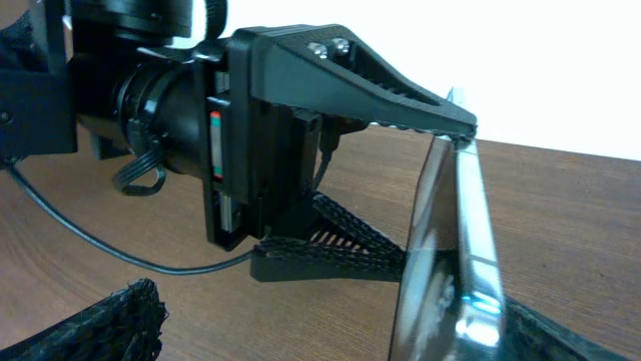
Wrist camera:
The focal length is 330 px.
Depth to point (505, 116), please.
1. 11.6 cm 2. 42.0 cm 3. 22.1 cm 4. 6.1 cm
2. 42.0 cm
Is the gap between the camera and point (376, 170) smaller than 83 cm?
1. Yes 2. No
1. Yes
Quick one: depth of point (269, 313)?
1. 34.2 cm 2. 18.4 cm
1. 34.2 cm
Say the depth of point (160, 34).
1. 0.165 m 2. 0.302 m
1. 0.165 m
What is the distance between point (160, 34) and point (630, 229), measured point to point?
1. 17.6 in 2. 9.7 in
1. 17.6 in
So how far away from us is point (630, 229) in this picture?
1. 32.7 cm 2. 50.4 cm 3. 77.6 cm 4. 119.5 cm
1. 32.7 cm
